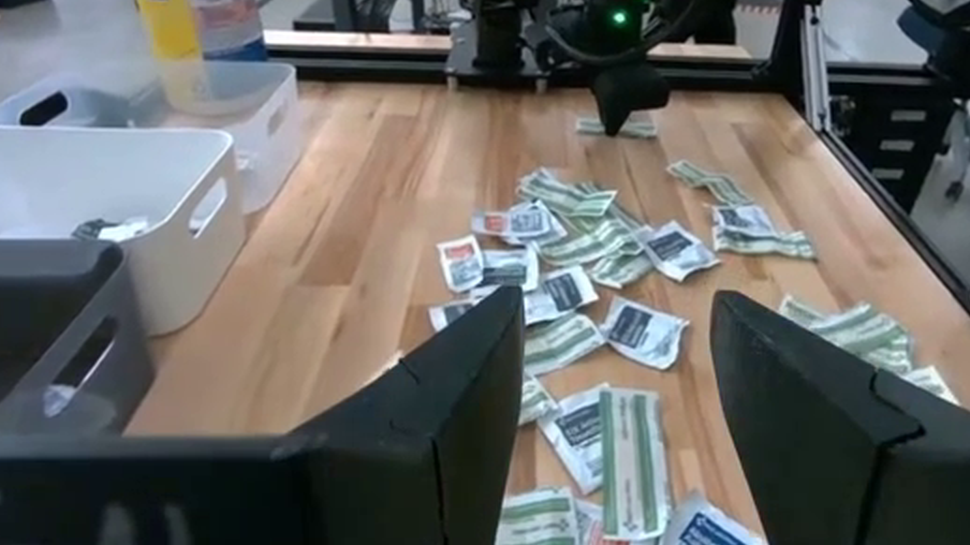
<question>If this photo were flipped top to bottom, which half would the green-and-white strip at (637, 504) appear in, left or right?</question>
<answer>Right</answer>
<question>If you kept only the pixel columns with index above width / 2, would the green-and-white strip still be visible?</question>
<answer>Yes</answer>
<question>If the small packet at (641, 330) were dragged vertically to the bottom of the photo, would the bottom-left quarter contain it?</question>
<answer>No</answer>
